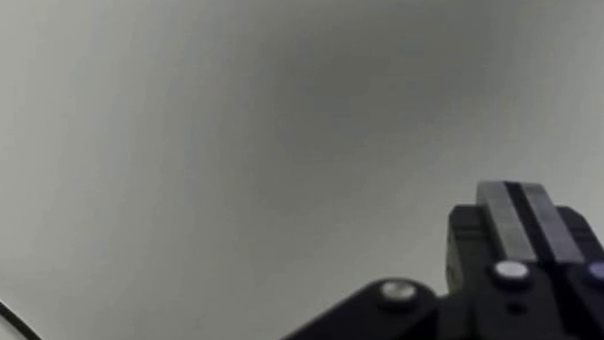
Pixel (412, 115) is 0.0 centimetres above the work surface.
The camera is 48.3 centimetres above the work surface.
